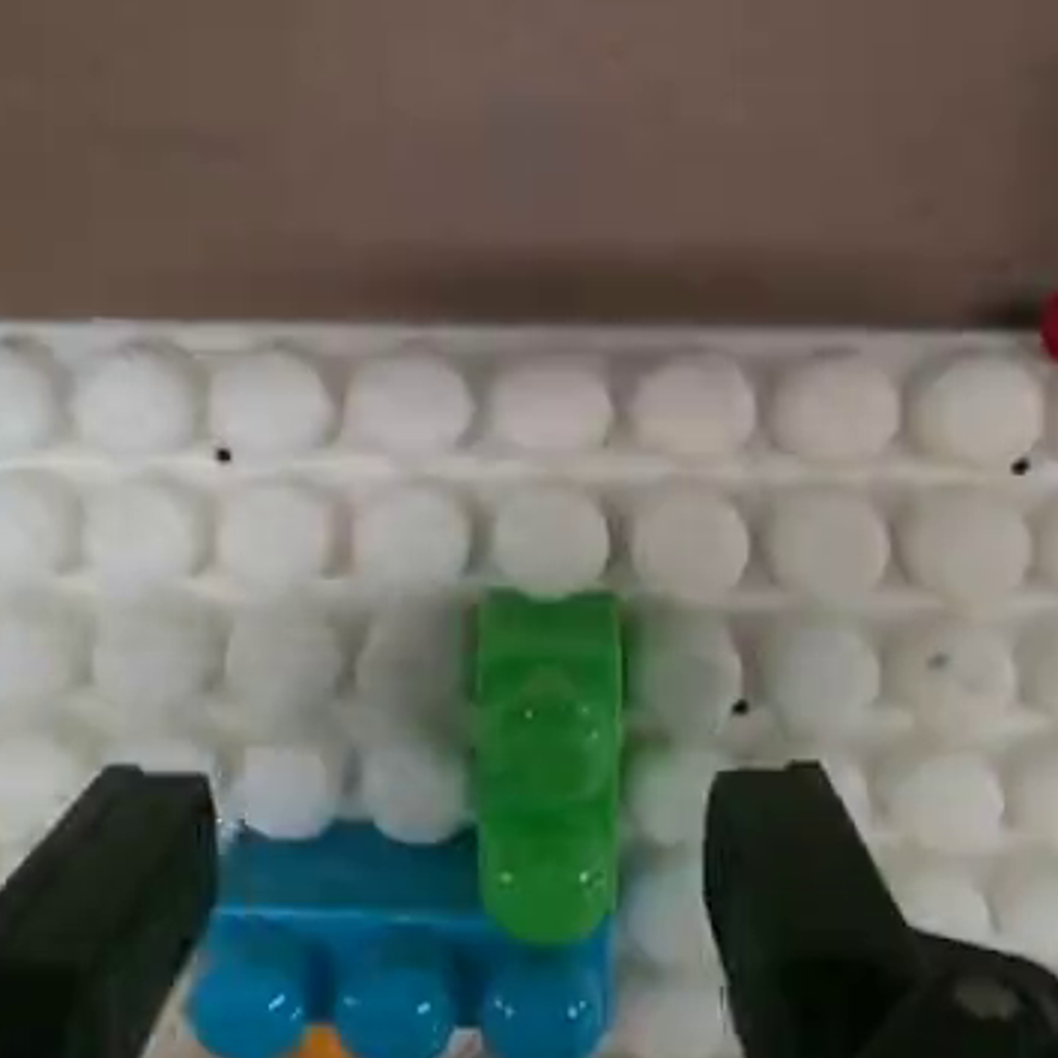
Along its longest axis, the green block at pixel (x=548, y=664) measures 71 millimetres.
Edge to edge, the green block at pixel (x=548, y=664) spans 29 millimetres.
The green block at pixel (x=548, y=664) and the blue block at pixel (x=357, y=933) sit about 77 millimetres from each other.
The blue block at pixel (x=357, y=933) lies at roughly 255 millimetres from the camera.
